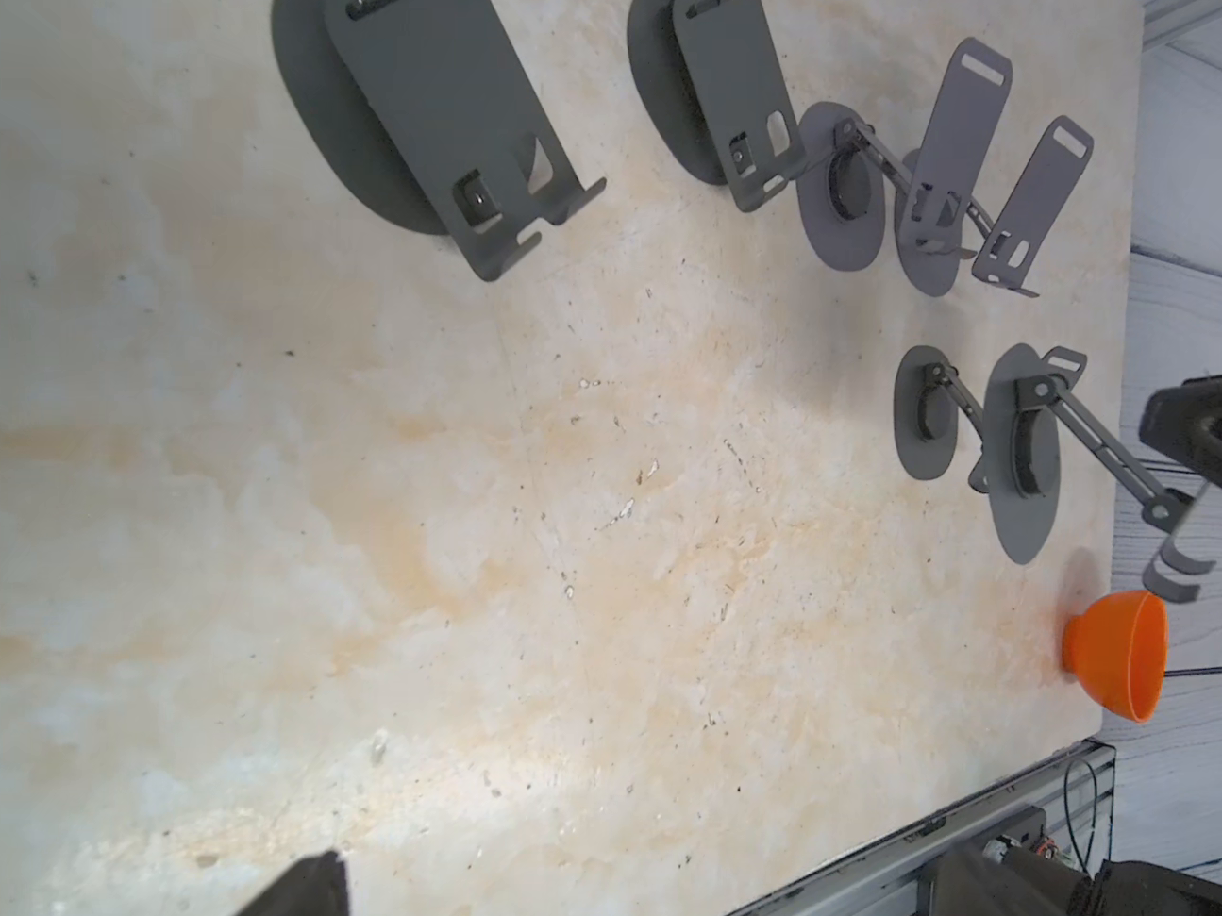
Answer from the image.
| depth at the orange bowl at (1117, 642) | 53.9 cm |
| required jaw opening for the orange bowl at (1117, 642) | 9.3 cm |
